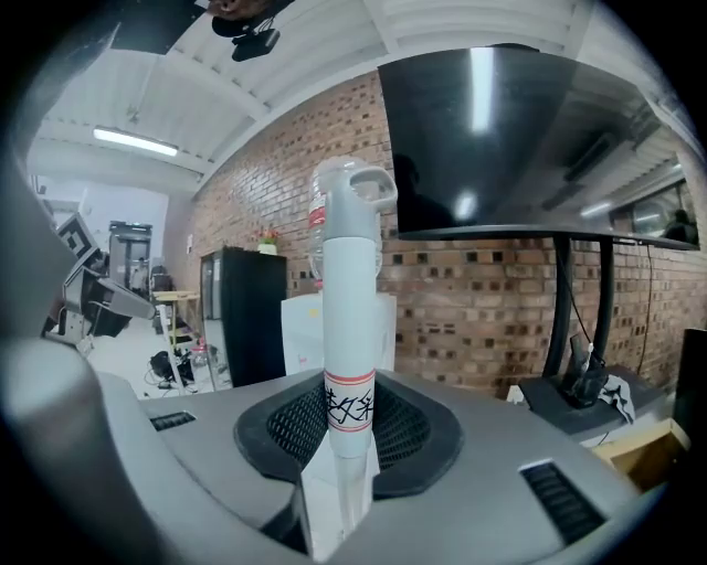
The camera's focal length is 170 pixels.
- How far is the spot at [423, 318] from where the picture was taken in millimeters?
- Somewhere near 702 millimeters.
- Are the camera and the spot at [333, 144] less than 1300 millimeters apart? (yes/no)
- Yes
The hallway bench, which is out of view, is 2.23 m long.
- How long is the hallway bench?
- 2.23 m
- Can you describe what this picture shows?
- A fisheye view of an indoor room with a brick wall, a large dark screen on a stand, a black cabinet, and a white bottle with black and red markings in the foreground.
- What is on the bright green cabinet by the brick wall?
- The cabinet is black, not green; a small plant is on it
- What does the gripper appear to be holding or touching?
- A white bottle with a looped top
- Depth of the spot at [377, 144] from the viewer in millimeters?
- About 774 millimeters from the camera.
- between the spot at [436, 302] and the white bottle at [350, 288] which is further from camera
- It's the spot at [436, 302].
